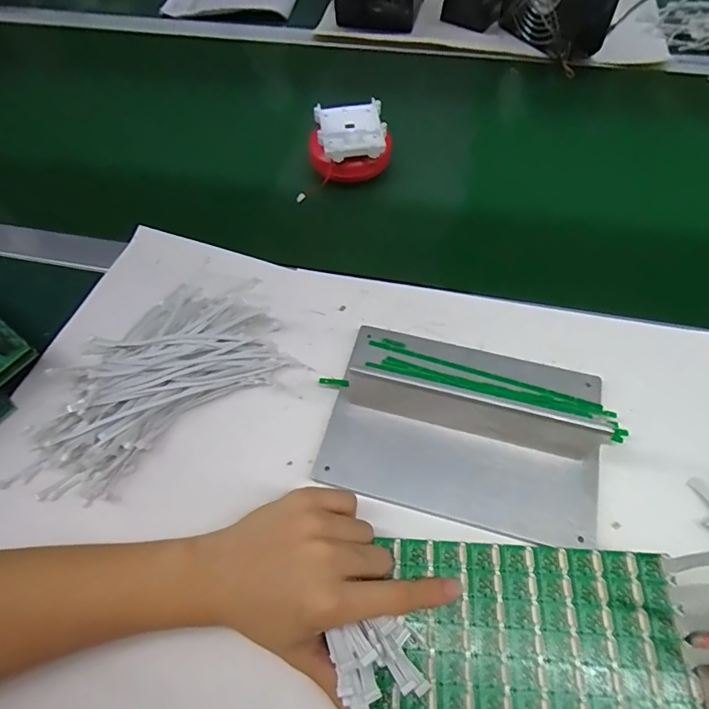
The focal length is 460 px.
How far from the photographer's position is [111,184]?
88.9 centimetres

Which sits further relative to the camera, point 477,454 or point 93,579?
point 477,454

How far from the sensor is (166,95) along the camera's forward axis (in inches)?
31.12

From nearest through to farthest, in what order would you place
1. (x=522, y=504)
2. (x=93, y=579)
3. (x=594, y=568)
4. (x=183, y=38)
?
(x=93, y=579) → (x=594, y=568) → (x=522, y=504) → (x=183, y=38)

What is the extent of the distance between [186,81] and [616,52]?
2.126 feet

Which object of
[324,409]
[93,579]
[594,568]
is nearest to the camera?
[93,579]

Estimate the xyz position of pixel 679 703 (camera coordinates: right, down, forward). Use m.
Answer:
(0.185, 0.199, 0.263)

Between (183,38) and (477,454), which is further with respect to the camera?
(183,38)

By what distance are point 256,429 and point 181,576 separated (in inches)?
4.71

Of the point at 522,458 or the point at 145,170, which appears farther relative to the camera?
the point at 145,170

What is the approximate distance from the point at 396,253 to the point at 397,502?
310 mm

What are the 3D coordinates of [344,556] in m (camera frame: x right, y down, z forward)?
(-0.006, 0.116, 0.263)

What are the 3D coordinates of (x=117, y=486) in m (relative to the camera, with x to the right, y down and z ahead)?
(-0.176, 0.098, 0.340)

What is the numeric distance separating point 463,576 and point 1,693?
0.303m

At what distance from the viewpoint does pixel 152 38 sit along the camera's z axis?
664 mm

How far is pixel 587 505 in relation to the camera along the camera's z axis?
0.326m

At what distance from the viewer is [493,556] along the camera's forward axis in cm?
30.1

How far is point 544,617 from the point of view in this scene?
28.6cm

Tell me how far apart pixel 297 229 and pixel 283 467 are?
0.884ft

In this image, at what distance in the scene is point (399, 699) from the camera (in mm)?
266

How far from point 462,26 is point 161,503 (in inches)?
30.03

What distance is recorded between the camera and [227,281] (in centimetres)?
43.0

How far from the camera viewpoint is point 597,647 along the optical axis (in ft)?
0.913
